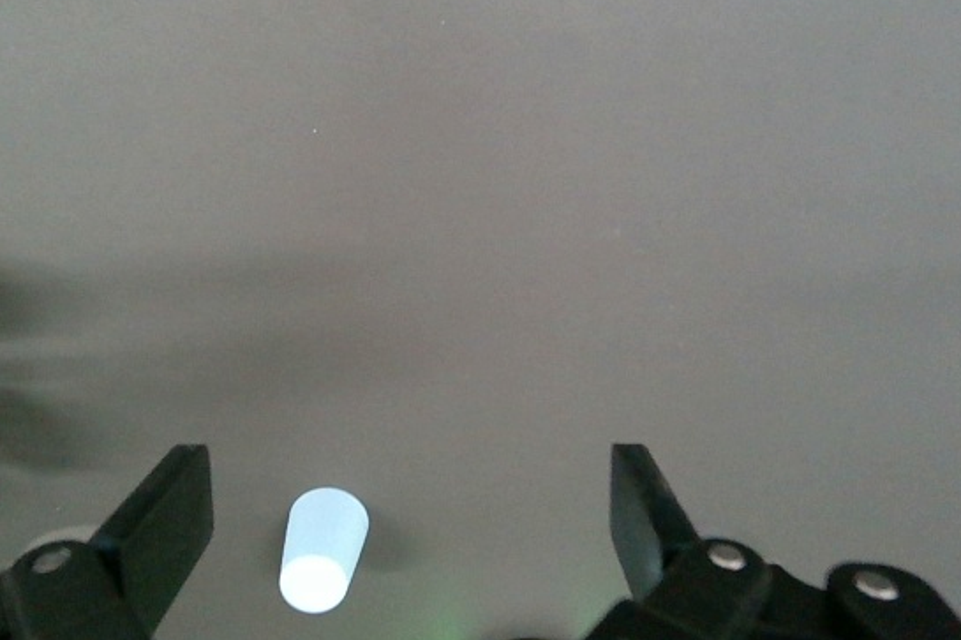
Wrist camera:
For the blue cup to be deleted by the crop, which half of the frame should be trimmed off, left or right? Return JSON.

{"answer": "left"}

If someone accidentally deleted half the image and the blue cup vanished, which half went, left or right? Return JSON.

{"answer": "left"}

